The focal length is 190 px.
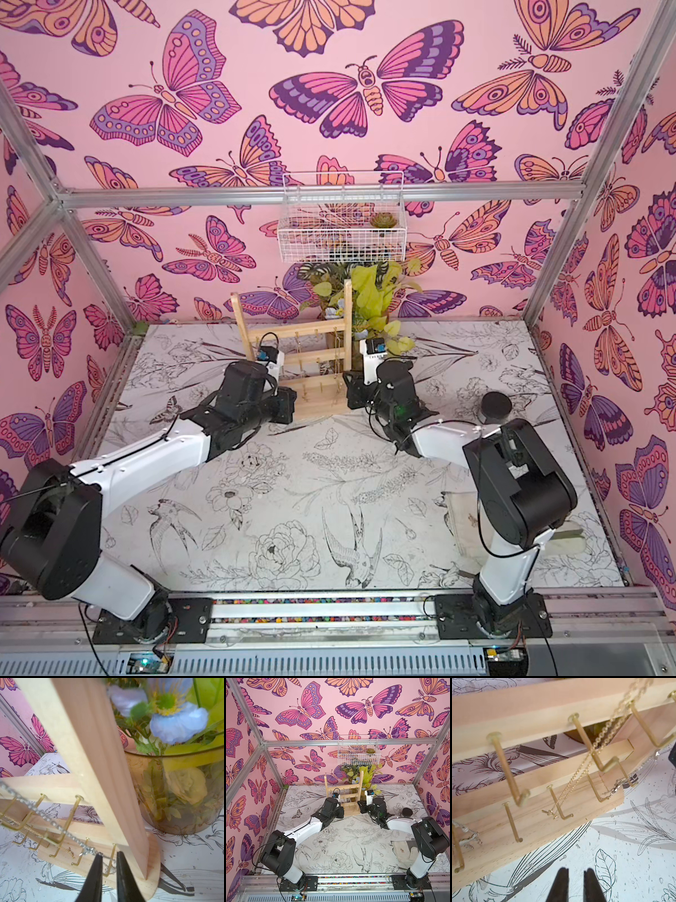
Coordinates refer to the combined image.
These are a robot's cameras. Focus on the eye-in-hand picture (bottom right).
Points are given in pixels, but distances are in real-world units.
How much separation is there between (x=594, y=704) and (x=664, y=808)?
10.20 inches

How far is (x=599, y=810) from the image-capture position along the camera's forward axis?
0.26m

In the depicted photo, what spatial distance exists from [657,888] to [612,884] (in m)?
0.06

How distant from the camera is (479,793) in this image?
15.3 centimetres

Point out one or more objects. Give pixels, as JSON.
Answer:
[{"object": "gold necklace", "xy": [597, 744]}]

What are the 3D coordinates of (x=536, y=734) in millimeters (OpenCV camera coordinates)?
(-13, -26, 92)

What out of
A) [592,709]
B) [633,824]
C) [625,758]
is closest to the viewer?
[592,709]

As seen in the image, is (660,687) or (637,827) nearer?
(660,687)

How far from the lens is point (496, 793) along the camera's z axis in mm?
155

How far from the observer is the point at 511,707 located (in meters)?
0.08

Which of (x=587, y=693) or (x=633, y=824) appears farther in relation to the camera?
(x=633, y=824)

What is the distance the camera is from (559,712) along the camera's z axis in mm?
86

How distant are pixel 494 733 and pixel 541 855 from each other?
18.2 centimetres

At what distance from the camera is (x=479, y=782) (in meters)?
0.25

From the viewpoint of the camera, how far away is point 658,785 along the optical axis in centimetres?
30.7

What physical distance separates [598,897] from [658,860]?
0.23m

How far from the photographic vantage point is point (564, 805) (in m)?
0.25

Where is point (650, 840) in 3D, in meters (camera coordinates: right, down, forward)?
(0.126, 0.068, 0.271)
